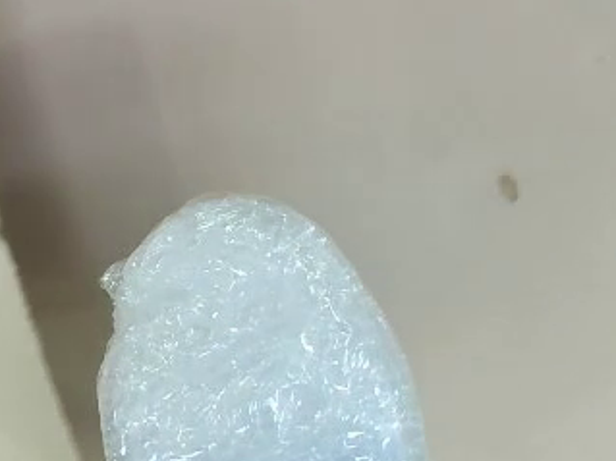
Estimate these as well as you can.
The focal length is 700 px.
Operator: depth of pixel (408, 315)
Robot: 37.4 cm.
Operator: Who's closer to the camera, pixel (111, 145) or pixel (510, 456)?
Robot: Pixel (111, 145).
Operator: Which is farther away in this picture, pixel (209, 81) or pixel (537, 444)?
Robot: Pixel (537, 444).
Operator: How far does pixel (506, 128) lie from the point of view of this shot?
Robot: 37.4 cm.
Operator: How far is pixel (207, 2) from where the picture was taken?
Robot: 33.9 cm.
Operator: Give an estimate of the distance between pixel (537, 444) and pixel (111, 145).
Robot: 30.2 cm.
